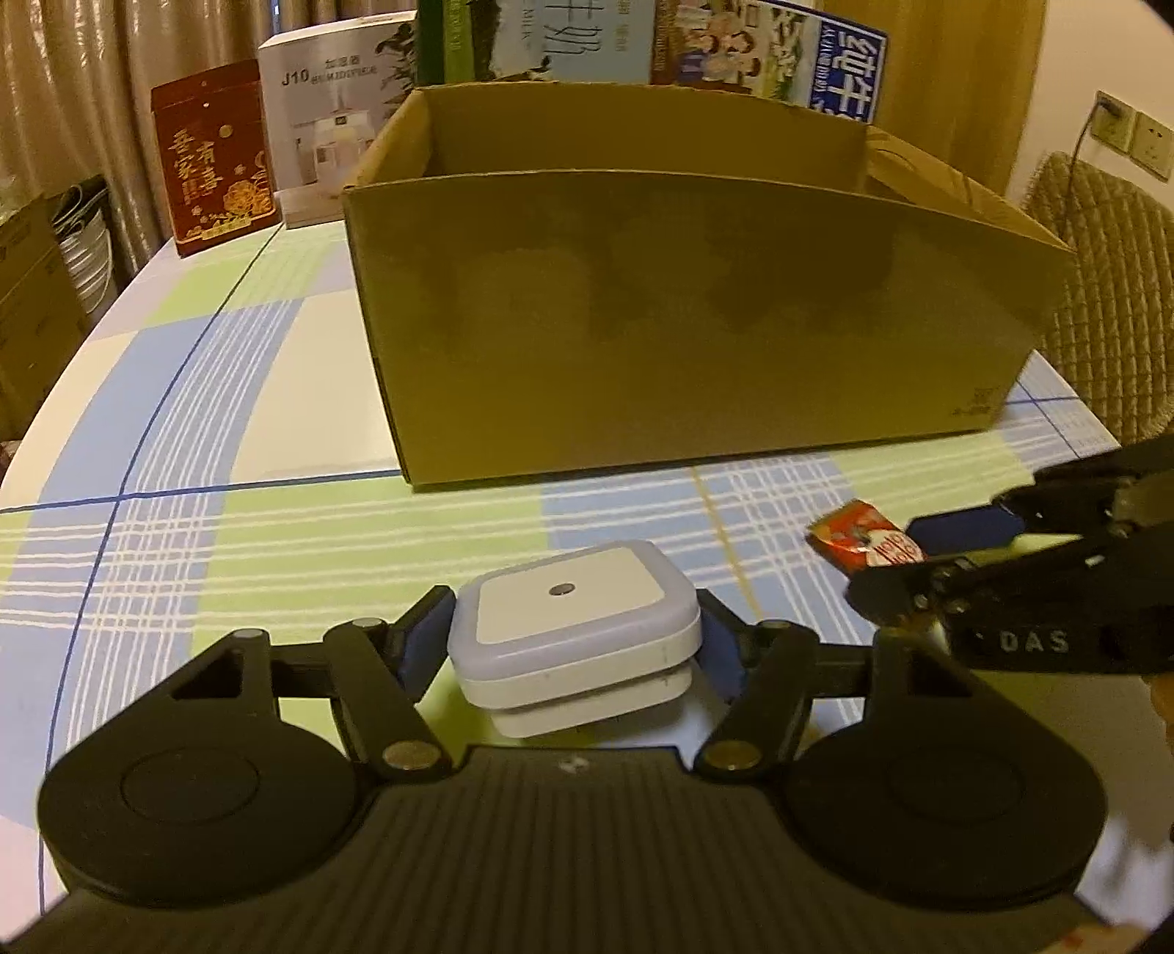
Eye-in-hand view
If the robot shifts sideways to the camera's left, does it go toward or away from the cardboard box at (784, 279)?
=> Away from
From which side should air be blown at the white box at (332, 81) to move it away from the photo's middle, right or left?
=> Right
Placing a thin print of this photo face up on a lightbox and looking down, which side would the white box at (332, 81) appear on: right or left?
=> Left
